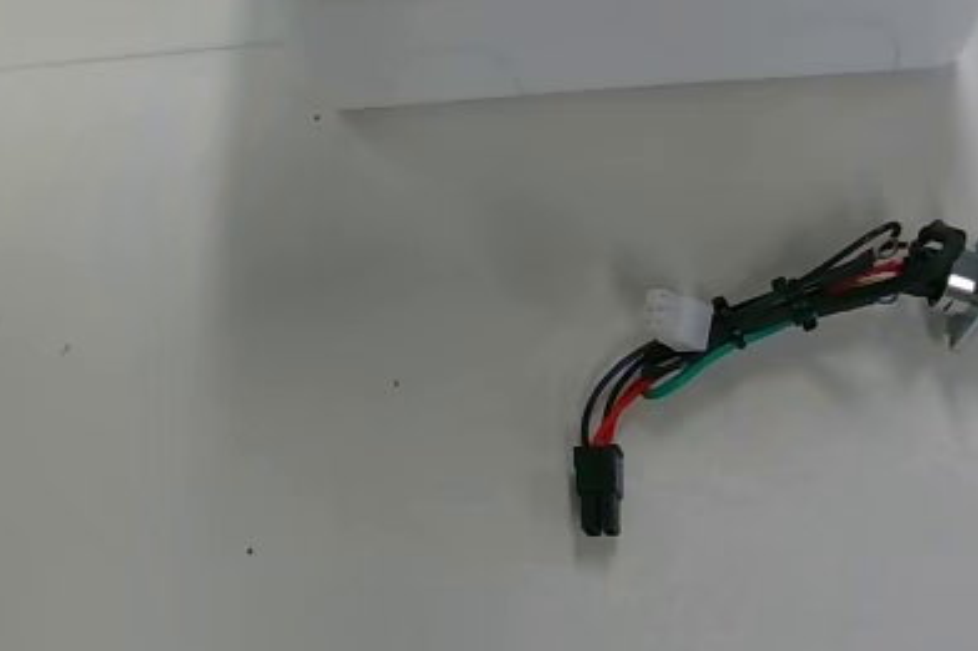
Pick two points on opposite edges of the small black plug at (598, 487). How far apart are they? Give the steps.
Real span ≈ 2.6 cm
Edges: (598, 447), (598, 535)
Span in pixels = 535 - 447 = 88 px
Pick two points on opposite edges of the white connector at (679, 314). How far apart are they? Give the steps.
Real span ≈ 1.7 cm
Edges: (679, 295), (679, 350)
Span in pixels = 350 - 295 = 55 px
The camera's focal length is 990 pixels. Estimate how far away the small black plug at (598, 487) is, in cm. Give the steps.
Depth = focal length * real span / span in pixels = 990 * 2.6 / 88 = 29.2 cm
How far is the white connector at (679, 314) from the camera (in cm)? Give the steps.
Depth = focal length * real span / span in pixels = 990 * 1.7 / 55 = 30.6 cm
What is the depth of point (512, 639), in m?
0.290
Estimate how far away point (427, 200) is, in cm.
35.5
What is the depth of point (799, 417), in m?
0.313
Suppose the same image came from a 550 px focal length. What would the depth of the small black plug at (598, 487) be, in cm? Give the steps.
Depth = focal length * real span / span in pixels = 550 * 2.6 / 88 = 16.2 cm
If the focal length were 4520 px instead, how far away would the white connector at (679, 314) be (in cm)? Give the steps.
Depth = focal length * real span / span in pixels = 4520 * 1.7 / 55 = 139.7 cm
